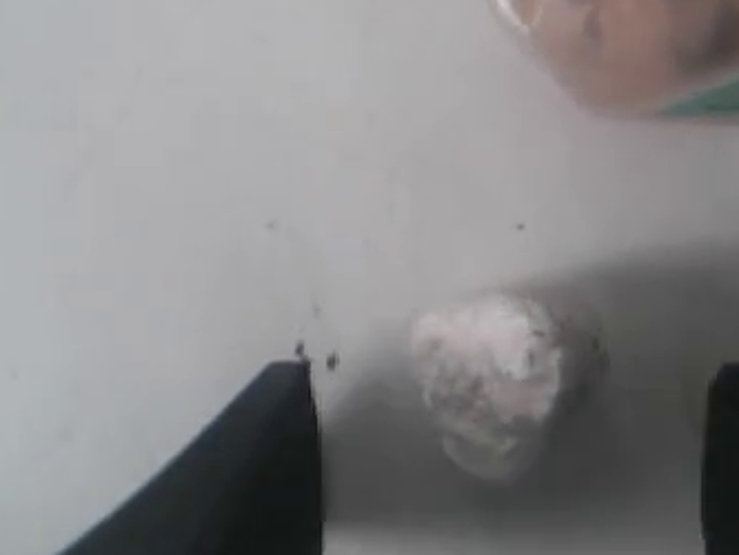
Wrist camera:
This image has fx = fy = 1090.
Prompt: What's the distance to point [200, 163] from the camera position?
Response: 5.2 inches.

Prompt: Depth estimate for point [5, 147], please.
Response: 5.2 inches.

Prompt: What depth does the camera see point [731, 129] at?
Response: 5.2 inches.

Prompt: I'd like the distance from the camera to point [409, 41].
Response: 5.2 inches.

